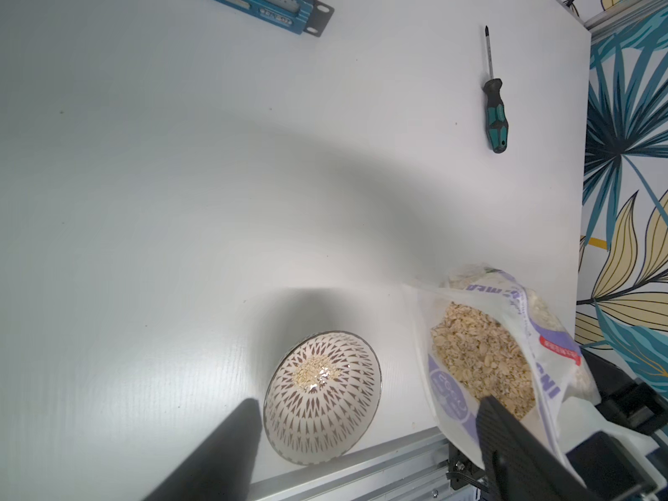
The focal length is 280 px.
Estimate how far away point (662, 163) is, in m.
0.529
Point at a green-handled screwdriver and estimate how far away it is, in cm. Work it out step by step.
Position in the image: (495, 108)
Opposite edges: (490, 45), (499, 153)
Apparent size = sqrt((499 - 490)^2 + (153 - 45)^2) = 108 px
True size: about 16.8 cm
Distance = focal length * true size / apparent size = 280 * 16.8 / 108 = 43.6 cm
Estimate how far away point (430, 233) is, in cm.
39.3
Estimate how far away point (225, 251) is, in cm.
26.7
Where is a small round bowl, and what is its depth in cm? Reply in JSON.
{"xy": [322, 395], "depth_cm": 30.0}
